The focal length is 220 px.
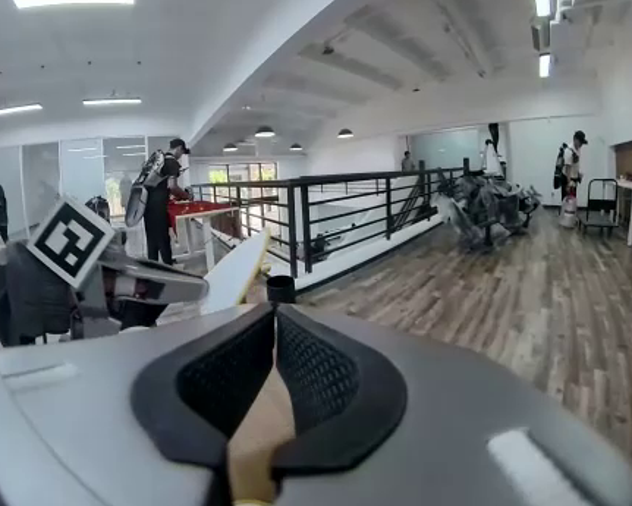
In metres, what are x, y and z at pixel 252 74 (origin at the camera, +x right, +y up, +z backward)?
(-0.592, 1.776, -1.683)

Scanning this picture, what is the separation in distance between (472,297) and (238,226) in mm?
2182

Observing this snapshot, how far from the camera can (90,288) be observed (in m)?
0.144

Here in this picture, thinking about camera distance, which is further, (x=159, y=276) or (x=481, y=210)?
(x=481, y=210)

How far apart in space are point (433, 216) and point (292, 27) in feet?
13.218

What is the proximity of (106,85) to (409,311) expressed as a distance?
266.28 inches

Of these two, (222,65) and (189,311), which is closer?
(189,311)

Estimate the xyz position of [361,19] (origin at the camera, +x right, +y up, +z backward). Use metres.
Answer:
(0.892, 3.457, -2.232)

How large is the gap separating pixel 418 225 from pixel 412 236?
62.3 centimetres

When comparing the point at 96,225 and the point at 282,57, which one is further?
the point at 282,57

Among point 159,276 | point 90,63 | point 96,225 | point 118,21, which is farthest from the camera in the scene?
point 90,63

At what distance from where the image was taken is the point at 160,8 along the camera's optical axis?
133.9 centimetres

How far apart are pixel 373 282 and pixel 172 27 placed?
4.623 metres

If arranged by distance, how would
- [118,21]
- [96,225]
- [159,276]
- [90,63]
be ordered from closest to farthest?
[96,225] → [159,276] → [118,21] → [90,63]

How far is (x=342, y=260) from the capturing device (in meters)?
2.494

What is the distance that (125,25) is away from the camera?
4.534 ft

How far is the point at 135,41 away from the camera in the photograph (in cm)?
182.8

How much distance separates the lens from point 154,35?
1873mm

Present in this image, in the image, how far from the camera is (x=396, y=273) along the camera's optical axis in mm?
2321

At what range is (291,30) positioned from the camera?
112.0cm

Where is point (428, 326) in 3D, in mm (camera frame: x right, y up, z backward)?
(773, -523, -1515)

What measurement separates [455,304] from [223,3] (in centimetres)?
443.4

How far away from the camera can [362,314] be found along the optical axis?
1.722 m
